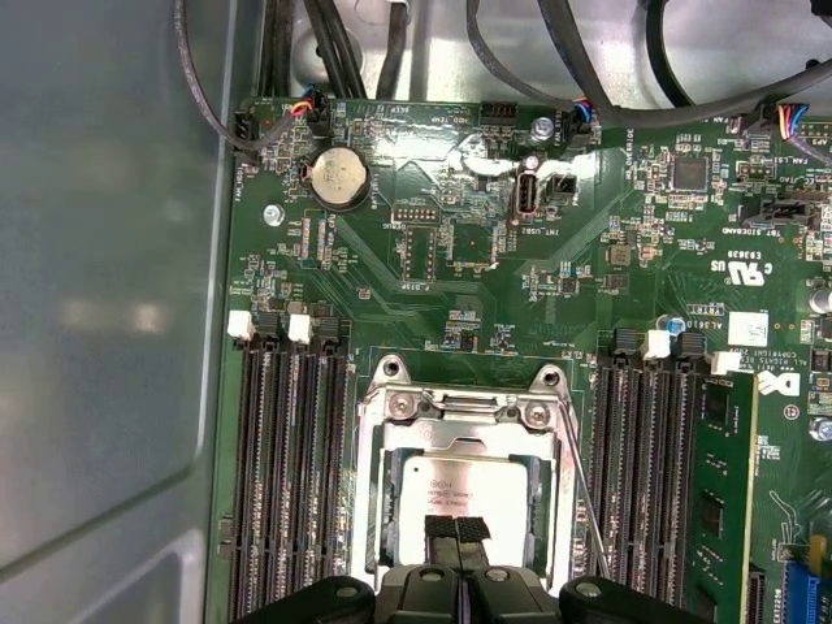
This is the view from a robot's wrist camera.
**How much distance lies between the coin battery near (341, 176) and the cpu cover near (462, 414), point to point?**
9.2 centimeters or so.

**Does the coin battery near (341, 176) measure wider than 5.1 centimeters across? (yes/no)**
No.

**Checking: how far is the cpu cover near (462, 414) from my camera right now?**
Its depth is about 17.5 centimeters.

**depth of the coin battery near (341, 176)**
The camera is 17.9 centimeters from the coin battery near (341, 176).

